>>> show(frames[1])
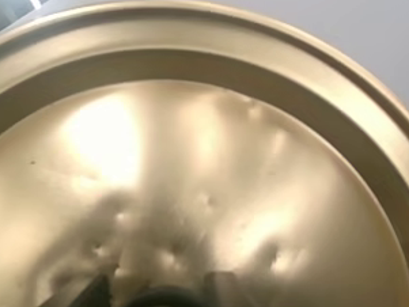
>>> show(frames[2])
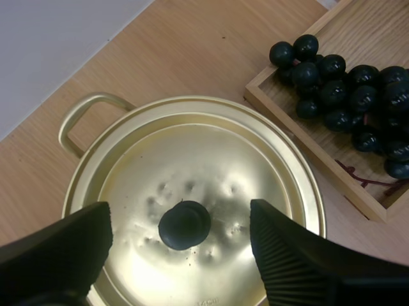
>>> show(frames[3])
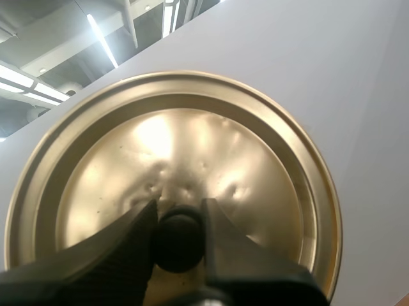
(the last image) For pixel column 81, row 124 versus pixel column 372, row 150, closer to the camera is pixel column 81, row 124.
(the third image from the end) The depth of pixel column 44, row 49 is fifteen centimetres.
